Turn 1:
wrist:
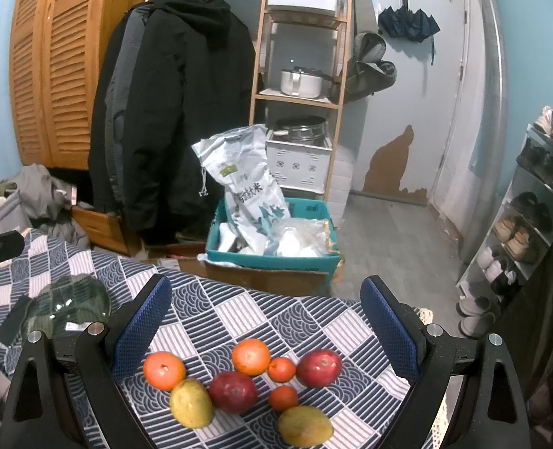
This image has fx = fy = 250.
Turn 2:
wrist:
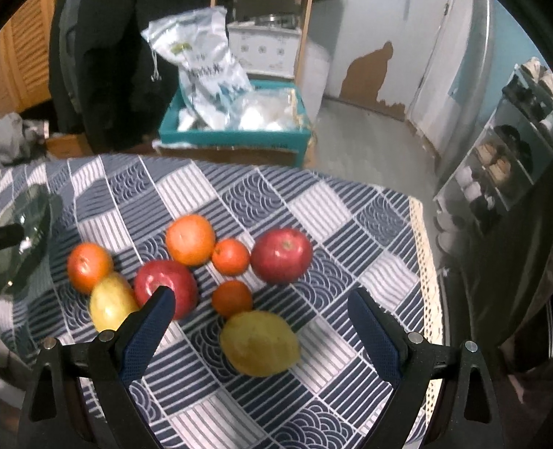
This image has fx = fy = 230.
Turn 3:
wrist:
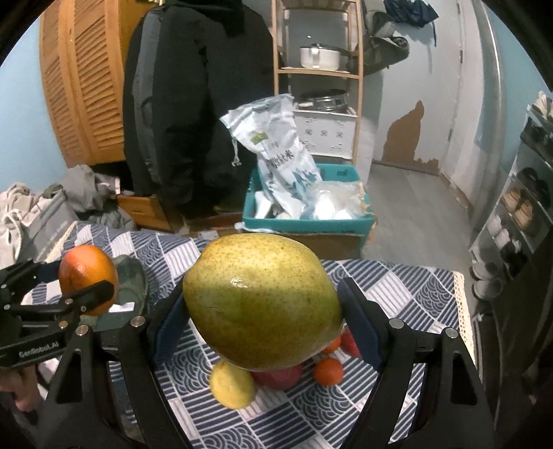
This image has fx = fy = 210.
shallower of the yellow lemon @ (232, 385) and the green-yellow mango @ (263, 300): The green-yellow mango
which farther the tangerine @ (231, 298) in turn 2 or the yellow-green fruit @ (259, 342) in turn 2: The tangerine
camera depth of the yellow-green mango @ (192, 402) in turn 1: 253 mm
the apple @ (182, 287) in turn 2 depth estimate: 210 mm
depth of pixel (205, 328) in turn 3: 82 mm
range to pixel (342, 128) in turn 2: 1211 mm
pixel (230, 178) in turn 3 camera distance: 676 mm
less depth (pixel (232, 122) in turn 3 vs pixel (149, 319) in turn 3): Pixel (149, 319) in turn 3
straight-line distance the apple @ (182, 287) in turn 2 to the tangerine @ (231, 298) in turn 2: 52 mm
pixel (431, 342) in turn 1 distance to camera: 66 mm
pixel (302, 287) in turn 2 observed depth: 277 mm
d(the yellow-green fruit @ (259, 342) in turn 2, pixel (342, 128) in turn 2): 1291 mm
